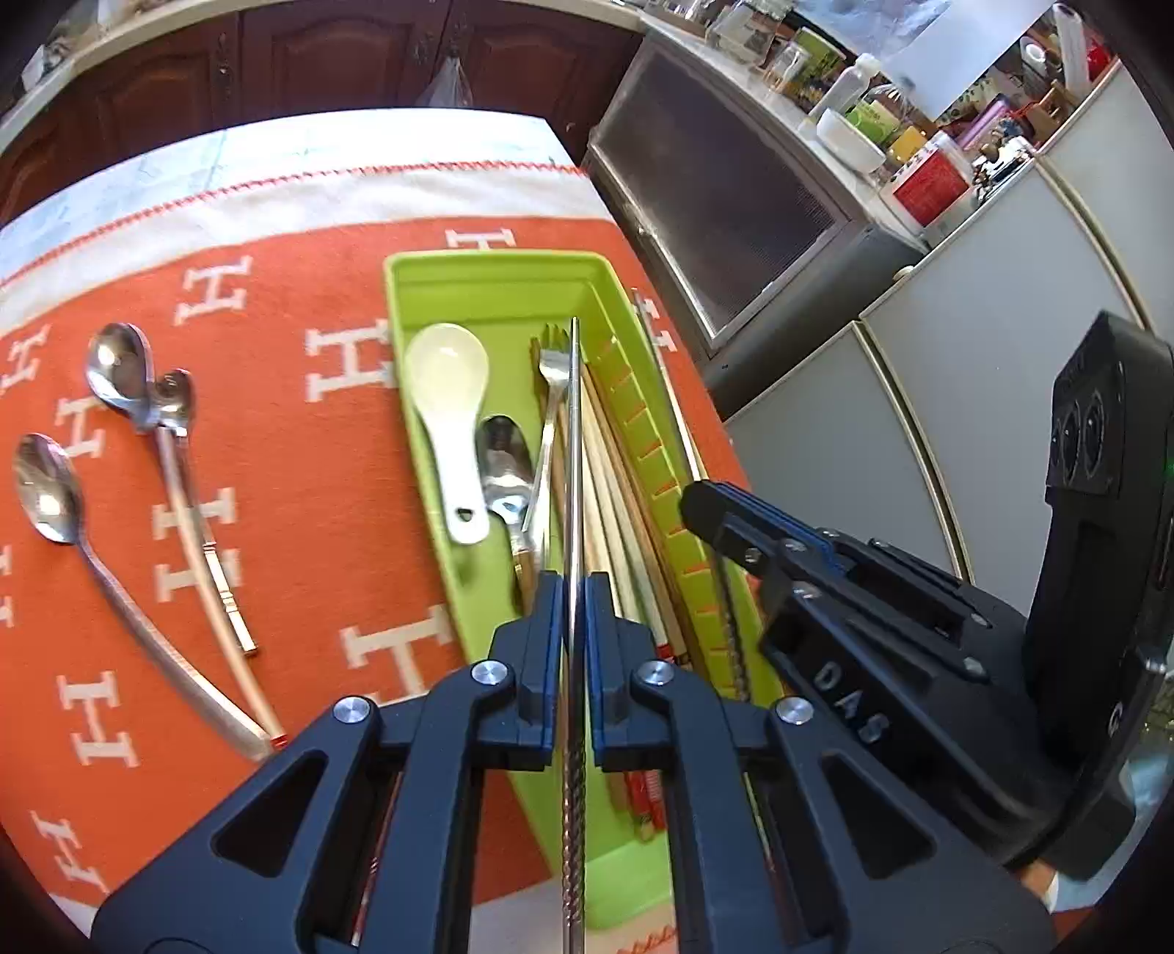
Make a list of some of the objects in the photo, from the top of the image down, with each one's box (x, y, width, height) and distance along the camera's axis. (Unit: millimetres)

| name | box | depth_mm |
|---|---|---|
| white bowl | [817, 109, 69, 68] | 407 |
| green plastic tray | [385, 250, 395, 679] | 231 |
| white spoon | [403, 324, 86, 221] | 205 |
| metal fork | [522, 325, 49, 248] | 222 |
| metal spoon | [476, 415, 60, 198] | 194 |

